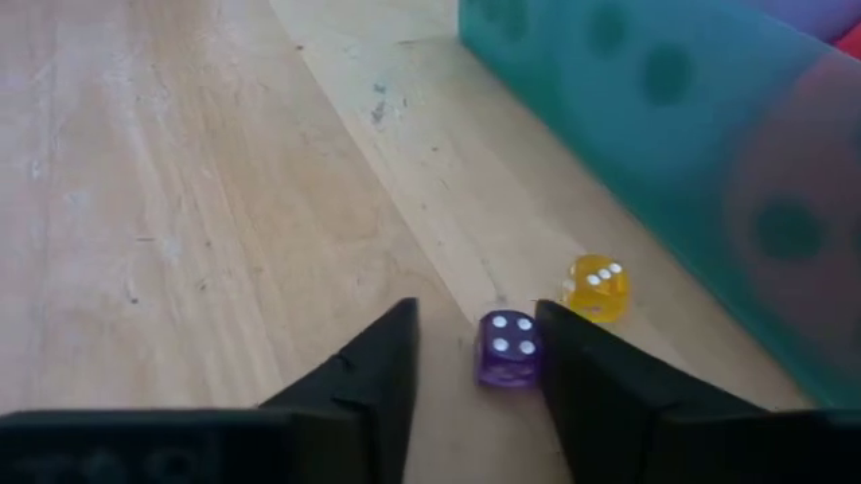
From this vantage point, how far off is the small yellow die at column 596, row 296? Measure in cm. Around 9.5 centimeters.
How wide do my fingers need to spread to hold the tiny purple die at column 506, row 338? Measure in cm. Around 1.3 centimeters.
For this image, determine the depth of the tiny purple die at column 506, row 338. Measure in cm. Around 8.6 centimeters.
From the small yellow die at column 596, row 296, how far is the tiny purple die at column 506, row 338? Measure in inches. Around 0.9 inches.
